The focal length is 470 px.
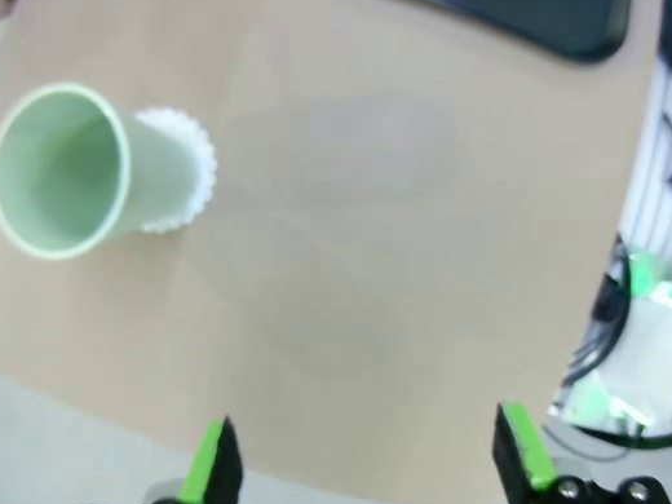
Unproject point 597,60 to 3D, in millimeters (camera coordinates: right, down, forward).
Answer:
(223, -165, 336)

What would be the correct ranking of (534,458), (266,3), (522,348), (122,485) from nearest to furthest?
(534,458), (266,3), (522,348), (122,485)

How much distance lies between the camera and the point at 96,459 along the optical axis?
1.32m

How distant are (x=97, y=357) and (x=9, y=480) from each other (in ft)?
5.31

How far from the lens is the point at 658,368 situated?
16.16 inches

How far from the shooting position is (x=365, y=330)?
37.6cm

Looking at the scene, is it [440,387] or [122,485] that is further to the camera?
[122,485]

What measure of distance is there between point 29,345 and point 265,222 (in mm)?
261

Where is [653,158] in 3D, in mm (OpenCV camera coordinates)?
(406, -123, 501)

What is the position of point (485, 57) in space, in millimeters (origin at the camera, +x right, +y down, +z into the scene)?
(122, -159, 350)

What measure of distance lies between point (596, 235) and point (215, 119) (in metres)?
0.33

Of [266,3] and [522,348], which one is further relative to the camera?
[522,348]

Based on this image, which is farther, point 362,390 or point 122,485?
point 122,485

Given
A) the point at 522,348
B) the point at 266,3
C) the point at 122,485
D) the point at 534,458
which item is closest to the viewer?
the point at 534,458

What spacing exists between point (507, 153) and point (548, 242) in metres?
0.08

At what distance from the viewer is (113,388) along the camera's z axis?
381 millimetres

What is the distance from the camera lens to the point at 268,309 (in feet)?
1.22

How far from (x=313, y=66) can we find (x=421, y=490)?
38.3cm

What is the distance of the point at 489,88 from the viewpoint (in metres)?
0.35

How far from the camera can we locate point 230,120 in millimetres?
354

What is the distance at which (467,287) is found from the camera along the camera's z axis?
0.37 m

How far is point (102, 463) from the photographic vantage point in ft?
4.33

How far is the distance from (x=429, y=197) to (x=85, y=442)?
1.47 meters
